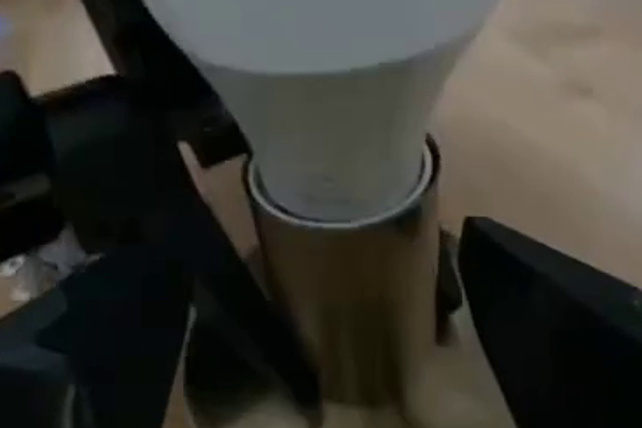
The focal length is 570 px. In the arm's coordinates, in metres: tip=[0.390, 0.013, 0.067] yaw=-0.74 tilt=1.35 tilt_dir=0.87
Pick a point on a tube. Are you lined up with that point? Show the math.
Tube: pixel (346, 287)
Going straight down, the gripper lands at: (327, 241)
Error right in the picture ≈ 0.002 m
Error up in the picture ≈ 0.003 m
Picture right, in the arm's axes = (cos(yaw), sin(yaw)) = (cos(-0.74), sin(-0.74)) = (0.738, -0.674)
Picture up, in the arm's axes = (-sin(yaw), cos(yaw)) = (0.674, 0.738)
Move = error right × picture right + error up × picture up = 0.002 × (0.738, -0.674) + 0.003 × (0.674, 0.738) = (0.003, 0.001) m
New position = tip + move = (0.390, 0.013) + (0.003, 0.001) = (0.393, 0.014) m
Distance to move = √(0.003² + 0.001²) = 0.003 m
Lined up (within 0.02 m)? 0.003 < 0.02, so yes
